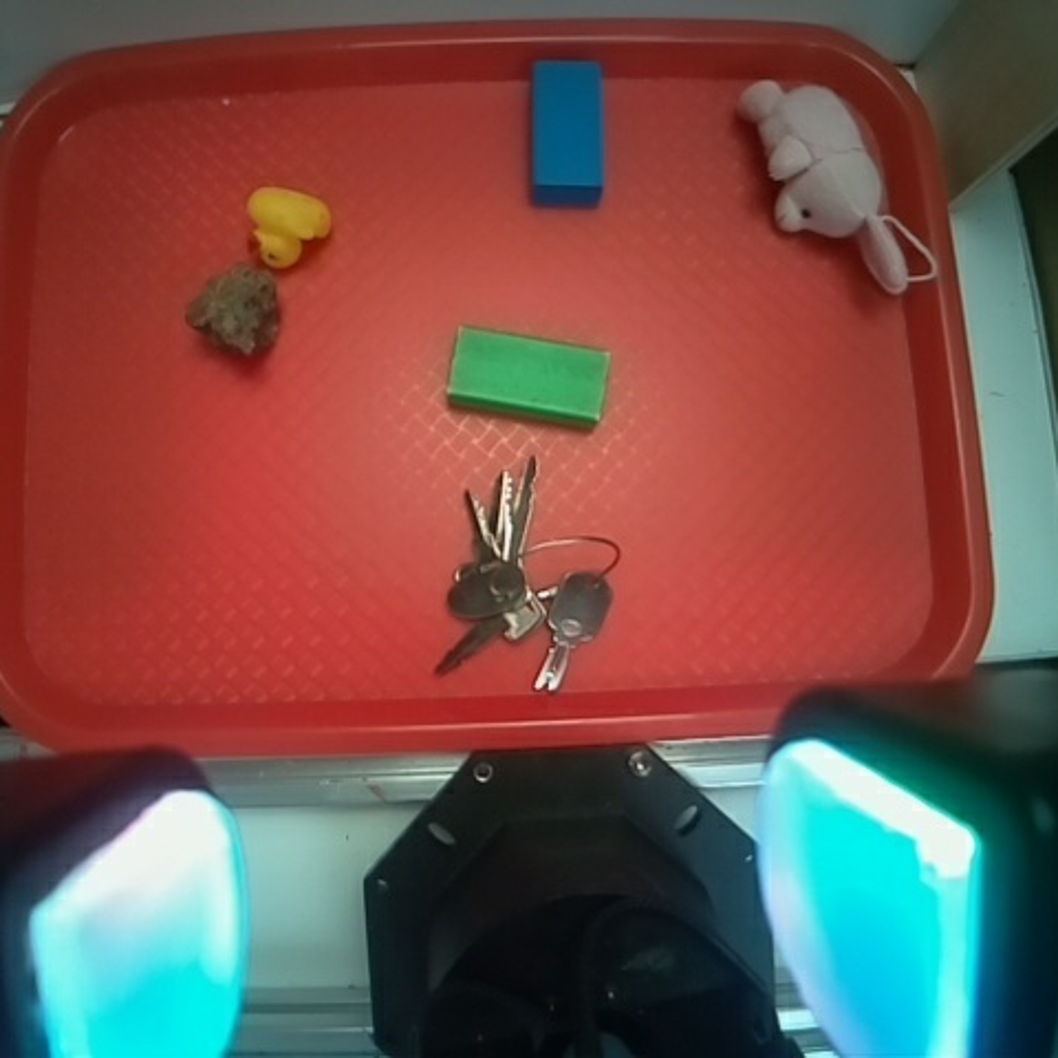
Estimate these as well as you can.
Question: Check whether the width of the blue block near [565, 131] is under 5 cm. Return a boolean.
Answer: True

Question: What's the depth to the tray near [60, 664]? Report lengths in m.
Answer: The tray near [60, 664] sits about 0.283 m away.

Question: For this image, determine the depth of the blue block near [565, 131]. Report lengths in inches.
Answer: Close to 11.7 in.

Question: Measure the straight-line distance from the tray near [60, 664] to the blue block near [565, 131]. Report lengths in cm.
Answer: ~30.1 cm

